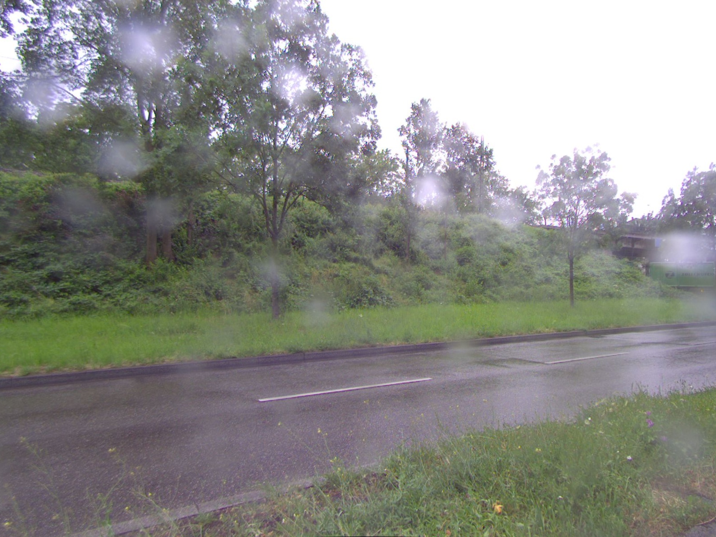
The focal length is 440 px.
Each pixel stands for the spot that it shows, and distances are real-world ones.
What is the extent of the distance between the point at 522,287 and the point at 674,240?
15.8 metres

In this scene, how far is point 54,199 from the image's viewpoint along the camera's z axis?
1867 centimetres

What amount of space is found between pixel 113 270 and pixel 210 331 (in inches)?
258

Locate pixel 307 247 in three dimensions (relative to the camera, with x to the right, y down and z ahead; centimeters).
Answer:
(-241, -97, 2137)

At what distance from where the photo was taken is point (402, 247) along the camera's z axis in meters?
24.5

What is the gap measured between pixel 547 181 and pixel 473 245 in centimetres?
781

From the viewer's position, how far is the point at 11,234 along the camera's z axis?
53.8 ft

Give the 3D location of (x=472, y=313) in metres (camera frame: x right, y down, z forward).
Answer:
(4.27, 1.59, 16.24)

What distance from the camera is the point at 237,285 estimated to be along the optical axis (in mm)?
16501

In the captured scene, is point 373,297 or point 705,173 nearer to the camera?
point 373,297

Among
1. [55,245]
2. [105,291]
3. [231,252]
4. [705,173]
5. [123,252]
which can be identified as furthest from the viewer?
[705,173]

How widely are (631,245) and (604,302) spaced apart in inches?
1390

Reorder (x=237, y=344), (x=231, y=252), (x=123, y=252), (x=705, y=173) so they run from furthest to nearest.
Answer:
(x=705, y=173), (x=231, y=252), (x=123, y=252), (x=237, y=344)

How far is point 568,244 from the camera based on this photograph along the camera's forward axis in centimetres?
1985

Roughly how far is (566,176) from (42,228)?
21.4 meters

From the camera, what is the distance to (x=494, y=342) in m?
12.5

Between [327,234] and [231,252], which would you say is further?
[327,234]

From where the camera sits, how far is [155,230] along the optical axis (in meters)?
18.7

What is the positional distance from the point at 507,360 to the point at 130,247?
49.4 ft

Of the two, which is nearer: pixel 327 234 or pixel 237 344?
pixel 237 344

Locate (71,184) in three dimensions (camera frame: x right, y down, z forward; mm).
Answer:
(-12503, -3541, 19647)

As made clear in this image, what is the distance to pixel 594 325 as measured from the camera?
15022 mm

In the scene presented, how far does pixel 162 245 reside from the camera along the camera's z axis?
1780cm
